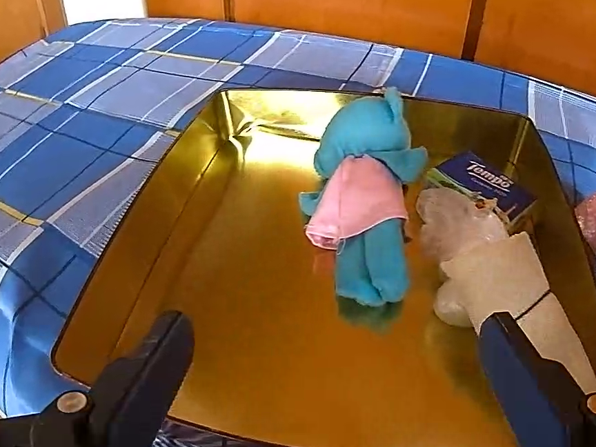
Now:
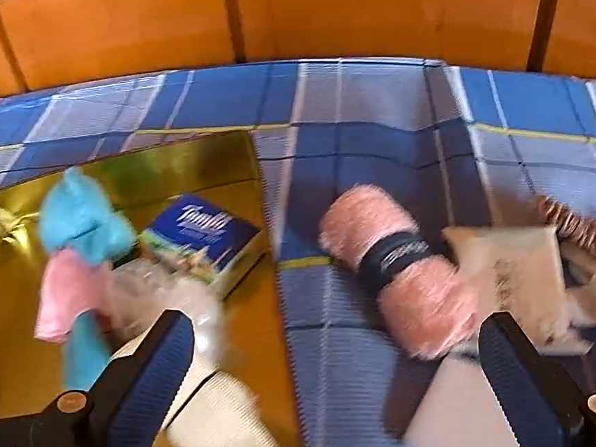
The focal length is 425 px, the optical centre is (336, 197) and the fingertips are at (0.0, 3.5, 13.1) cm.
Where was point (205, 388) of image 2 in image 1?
[545, 301]
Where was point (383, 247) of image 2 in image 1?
out of view
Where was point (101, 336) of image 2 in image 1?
[403, 245]
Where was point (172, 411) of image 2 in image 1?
[522, 310]
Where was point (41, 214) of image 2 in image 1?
[337, 120]
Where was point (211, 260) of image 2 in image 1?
[502, 210]
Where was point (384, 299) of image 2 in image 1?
out of view
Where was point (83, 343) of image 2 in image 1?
[392, 245]
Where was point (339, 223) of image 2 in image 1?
out of view
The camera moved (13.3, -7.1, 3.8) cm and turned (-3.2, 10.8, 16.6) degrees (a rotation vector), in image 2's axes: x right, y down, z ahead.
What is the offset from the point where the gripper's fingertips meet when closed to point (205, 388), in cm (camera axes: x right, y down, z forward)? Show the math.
In image 1: (545, 301)
Lens distortion: too large to triangulate
Depth by eye ≈ 16.6 cm
Right of the camera ≈ -5.7 cm
Down from the camera ≈ 8.3 cm
Offset = (right, down, depth) − fingertips = (-5.7, 8.3, 16.6) − (0.0, 3.5, 13.1) = (-5.7, 4.8, 3.5) cm
Between the fingers? no
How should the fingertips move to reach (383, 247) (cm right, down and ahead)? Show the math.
In image 1: out of view, so can't triangulate
Depth by eye ≈ 24.7 cm
Right of the camera = (x − centre x) × depth / focal length = (383 − 336) × 24.7 / 425 = 2.7 cm
Down from the camera = (y − centre y) × depth / focal length = (247 − 197) × 24.7 / 425 = 2.9 cm
Offset = (right, down, depth) − fingertips = (2.7, 2.9, 24.7) − (0.0, 3.5, 13.1) = (2.7, -0.6, 11.6) cm
Between the fingers? no
